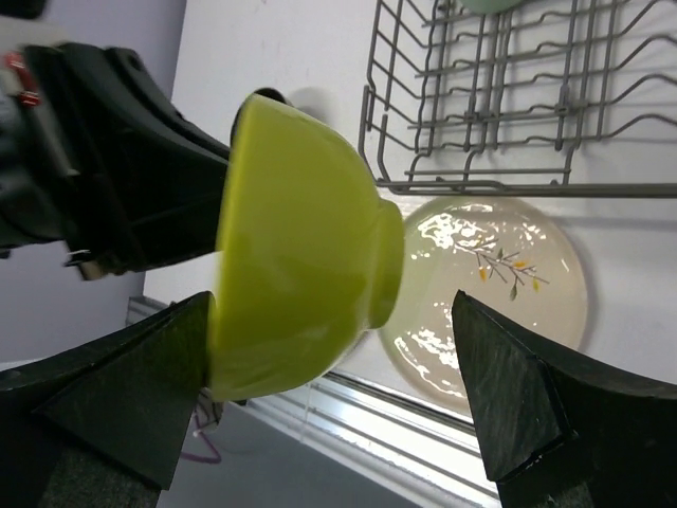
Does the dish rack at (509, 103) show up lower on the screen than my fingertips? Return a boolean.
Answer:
false
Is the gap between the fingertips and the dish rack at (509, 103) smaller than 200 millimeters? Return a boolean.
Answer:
false
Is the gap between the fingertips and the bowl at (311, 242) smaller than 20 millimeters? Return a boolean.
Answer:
false
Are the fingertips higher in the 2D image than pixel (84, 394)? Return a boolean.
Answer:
true
